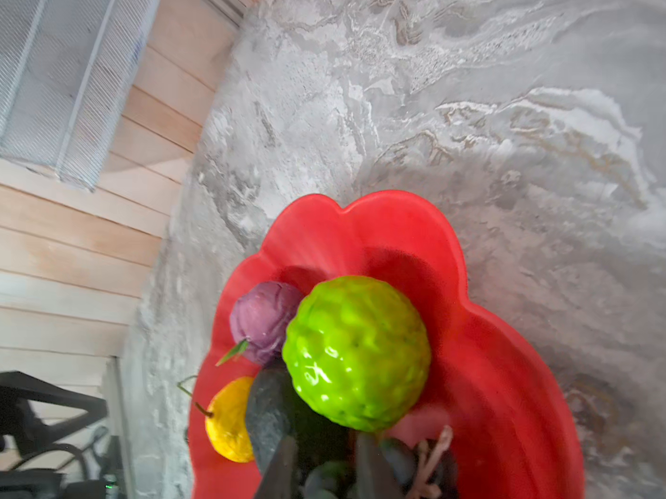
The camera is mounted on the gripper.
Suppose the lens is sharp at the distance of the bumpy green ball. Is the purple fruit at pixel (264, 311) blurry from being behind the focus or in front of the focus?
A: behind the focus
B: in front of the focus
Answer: A
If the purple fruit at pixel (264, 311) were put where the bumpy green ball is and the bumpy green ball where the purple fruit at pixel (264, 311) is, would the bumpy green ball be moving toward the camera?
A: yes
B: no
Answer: B
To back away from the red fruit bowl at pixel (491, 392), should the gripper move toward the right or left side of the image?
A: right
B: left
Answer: B
